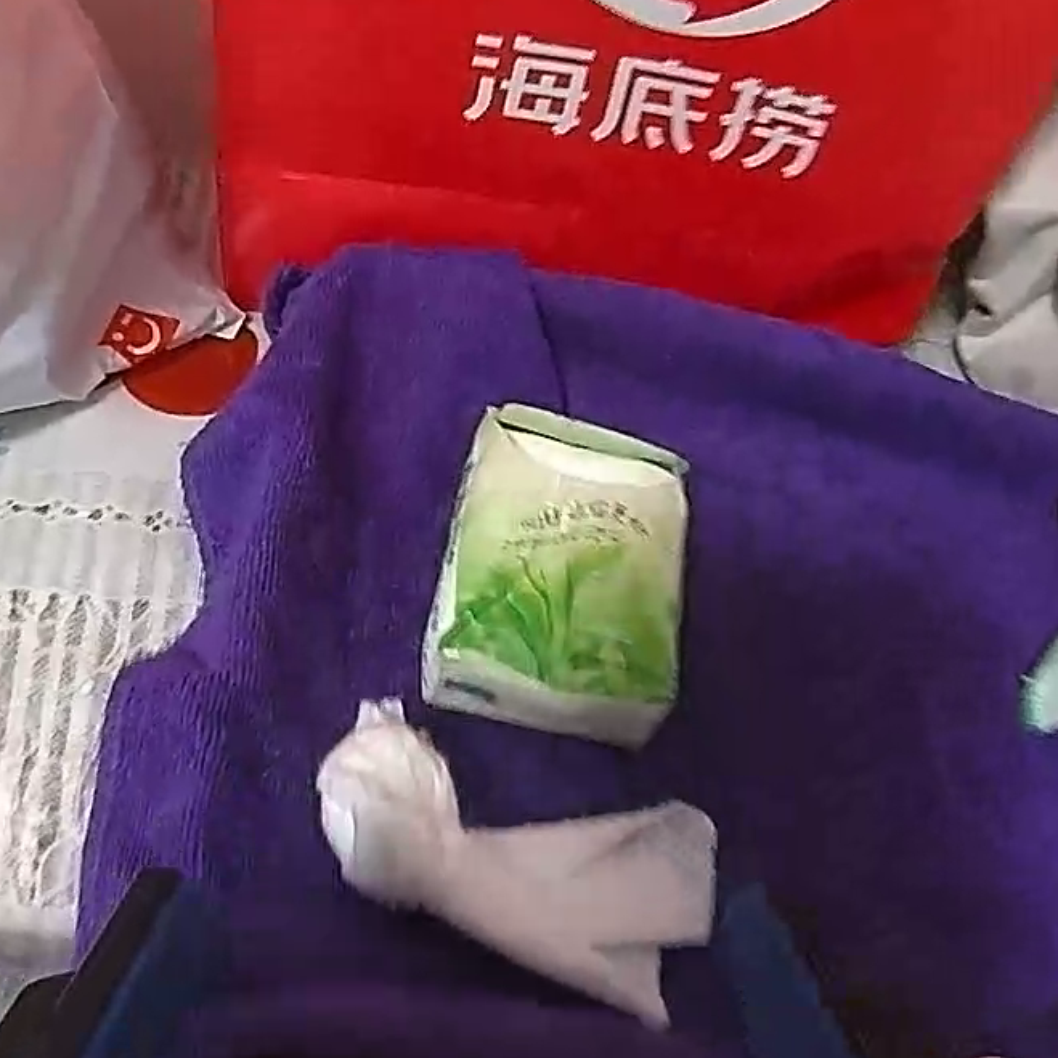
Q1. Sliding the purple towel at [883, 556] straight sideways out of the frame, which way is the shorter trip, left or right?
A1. right

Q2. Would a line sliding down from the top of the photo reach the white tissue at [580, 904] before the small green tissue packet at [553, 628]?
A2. no

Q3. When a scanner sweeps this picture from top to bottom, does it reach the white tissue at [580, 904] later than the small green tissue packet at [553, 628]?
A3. yes

